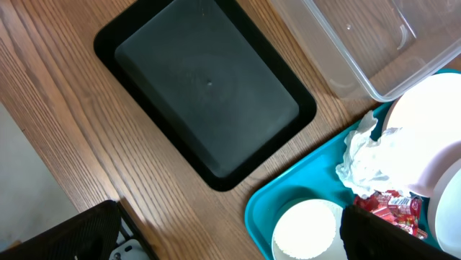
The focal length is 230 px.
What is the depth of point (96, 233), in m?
0.080
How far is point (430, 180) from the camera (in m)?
0.358
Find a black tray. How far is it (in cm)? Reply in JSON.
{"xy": [223, 172], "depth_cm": 35.4}
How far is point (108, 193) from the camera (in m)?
0.344
